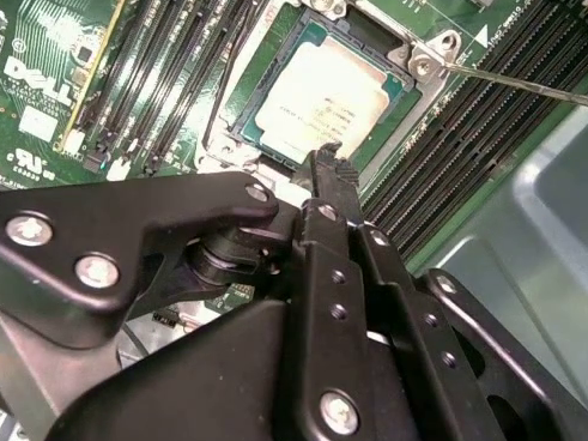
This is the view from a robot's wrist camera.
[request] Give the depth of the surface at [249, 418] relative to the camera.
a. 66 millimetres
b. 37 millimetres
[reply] a
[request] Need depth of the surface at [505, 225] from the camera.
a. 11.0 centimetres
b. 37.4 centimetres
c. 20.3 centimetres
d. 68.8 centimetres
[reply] c
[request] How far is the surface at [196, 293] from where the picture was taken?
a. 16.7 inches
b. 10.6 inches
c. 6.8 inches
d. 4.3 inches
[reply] d
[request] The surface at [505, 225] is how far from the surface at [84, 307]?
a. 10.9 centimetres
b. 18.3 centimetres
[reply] b
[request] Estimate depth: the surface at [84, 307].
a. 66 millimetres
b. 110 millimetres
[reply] a
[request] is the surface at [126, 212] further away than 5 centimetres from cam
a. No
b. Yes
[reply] b
